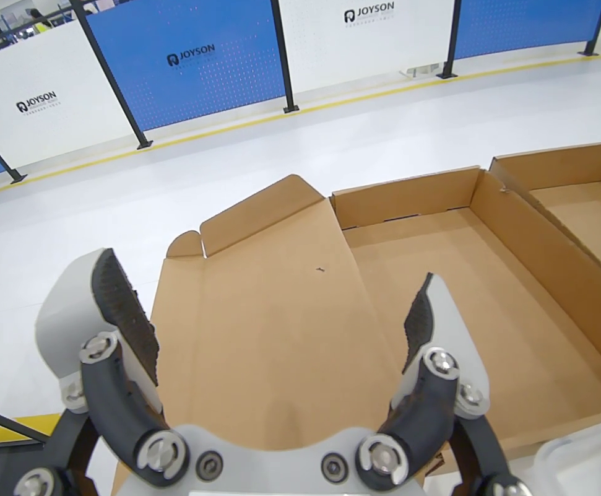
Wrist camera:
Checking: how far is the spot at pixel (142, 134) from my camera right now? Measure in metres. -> 2.545 metres
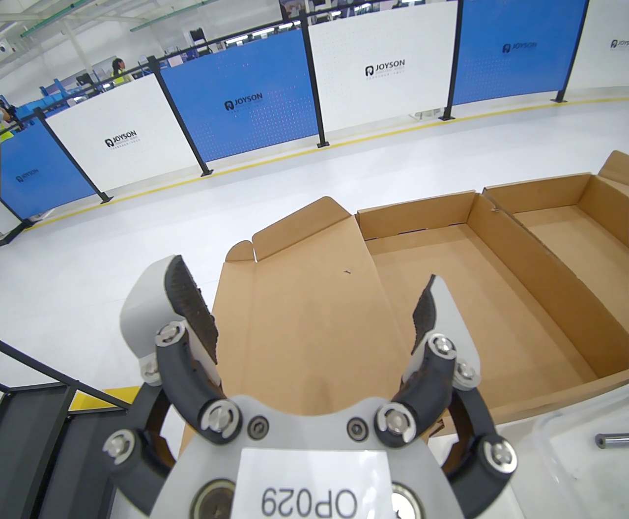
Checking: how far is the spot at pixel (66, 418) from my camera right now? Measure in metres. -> 0.730 metres
